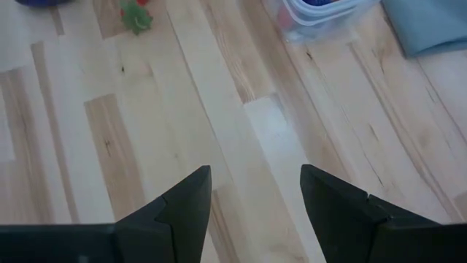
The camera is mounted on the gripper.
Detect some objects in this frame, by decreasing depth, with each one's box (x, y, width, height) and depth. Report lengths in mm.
blue-gray cloth: [383, 0, 84, 57], 291 mm
clear plastic container: [265, 0, 115, 42], 236 mm

